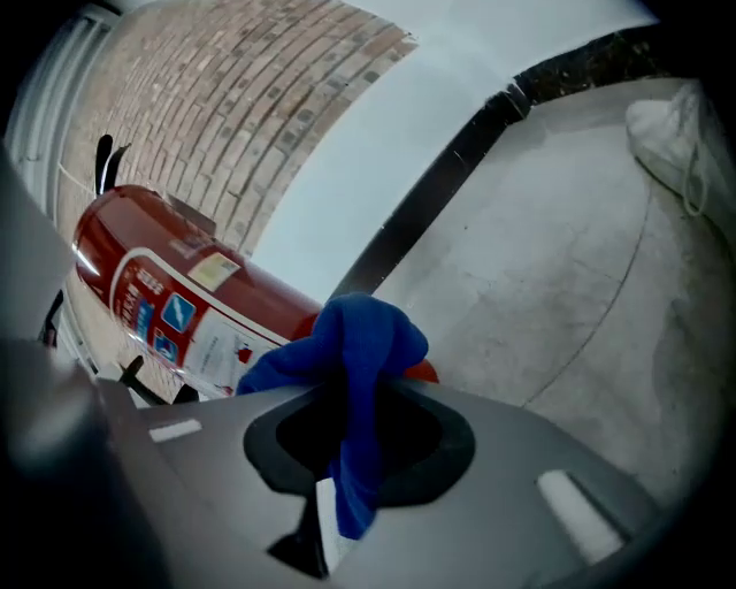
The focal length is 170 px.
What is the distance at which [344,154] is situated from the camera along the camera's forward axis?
1.078 feet

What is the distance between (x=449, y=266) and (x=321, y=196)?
0.312 meters

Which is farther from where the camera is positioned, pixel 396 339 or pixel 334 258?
pixel 334 258

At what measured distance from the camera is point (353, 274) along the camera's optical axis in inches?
16.79

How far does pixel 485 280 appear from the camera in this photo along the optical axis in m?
0.186

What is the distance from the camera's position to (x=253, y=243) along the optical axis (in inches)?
16.68

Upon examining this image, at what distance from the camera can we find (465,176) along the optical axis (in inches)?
13.09

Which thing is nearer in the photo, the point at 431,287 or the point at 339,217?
the point at 431,287

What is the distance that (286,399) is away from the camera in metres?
0.065

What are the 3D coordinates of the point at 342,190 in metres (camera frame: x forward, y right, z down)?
(0.357, -0.052, -0.222)

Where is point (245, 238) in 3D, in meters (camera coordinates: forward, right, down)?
(0.415, -0.332, -0.140)

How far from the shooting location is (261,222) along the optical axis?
0.404 metres

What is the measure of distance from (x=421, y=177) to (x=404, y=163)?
4.9 centimetres

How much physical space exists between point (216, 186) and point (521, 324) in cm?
66.5

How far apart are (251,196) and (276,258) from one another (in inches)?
7.07

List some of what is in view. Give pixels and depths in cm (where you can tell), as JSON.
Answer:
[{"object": "cloth", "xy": [359, 344], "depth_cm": 9.6}, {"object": "fire extinguisher", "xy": [173, 292]}]

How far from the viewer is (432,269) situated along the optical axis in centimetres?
29.1

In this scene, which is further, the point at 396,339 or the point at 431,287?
the point at 431,287
